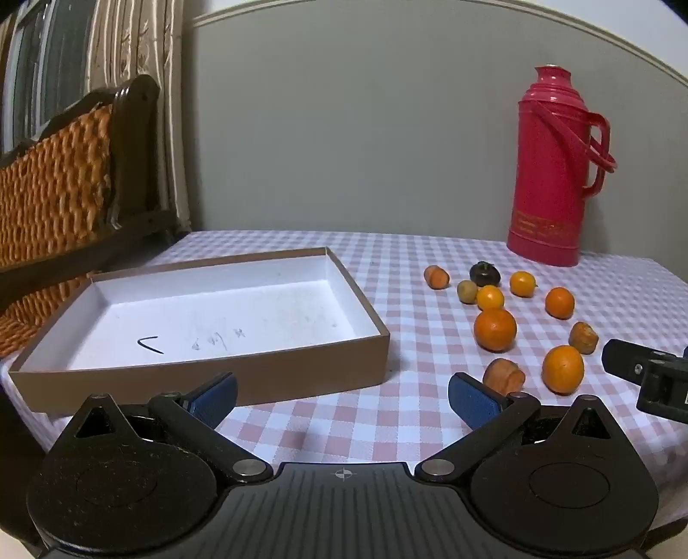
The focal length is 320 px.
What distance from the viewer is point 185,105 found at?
0.61m

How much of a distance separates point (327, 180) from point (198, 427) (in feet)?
2.06

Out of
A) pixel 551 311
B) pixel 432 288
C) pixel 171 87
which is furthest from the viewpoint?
pixel 171 87

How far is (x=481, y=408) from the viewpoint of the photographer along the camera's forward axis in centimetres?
10.7

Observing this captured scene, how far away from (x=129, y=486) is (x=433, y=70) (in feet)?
2.30

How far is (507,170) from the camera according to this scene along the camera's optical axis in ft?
1.84

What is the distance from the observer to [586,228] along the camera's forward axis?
22.21 inches

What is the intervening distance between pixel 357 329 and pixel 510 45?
2.140ft

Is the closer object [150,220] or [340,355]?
[340,355]

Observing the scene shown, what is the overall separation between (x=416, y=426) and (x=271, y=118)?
0.65 m

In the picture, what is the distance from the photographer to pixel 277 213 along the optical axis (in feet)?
2.26

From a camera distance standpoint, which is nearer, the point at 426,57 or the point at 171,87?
the point at 426,57

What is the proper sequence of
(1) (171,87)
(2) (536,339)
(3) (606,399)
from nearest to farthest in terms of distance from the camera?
(3) (606,399) < (2) (536,339) < (1) (171,87)

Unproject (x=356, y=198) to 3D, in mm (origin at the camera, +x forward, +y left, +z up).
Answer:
(646, -27, 201)

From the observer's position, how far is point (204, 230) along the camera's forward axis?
2.420 feet

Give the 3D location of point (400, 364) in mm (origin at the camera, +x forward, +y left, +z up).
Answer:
(264, -48, -58)

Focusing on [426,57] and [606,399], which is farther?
[426,57]

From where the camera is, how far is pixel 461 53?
0.47 meters

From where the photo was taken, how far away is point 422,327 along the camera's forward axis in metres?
0.32

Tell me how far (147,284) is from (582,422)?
0.43 m

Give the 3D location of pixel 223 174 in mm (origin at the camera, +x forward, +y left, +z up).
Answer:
(669, 276, 280)

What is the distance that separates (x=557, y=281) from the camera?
1.375 ft

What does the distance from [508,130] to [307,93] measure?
41.6 cm
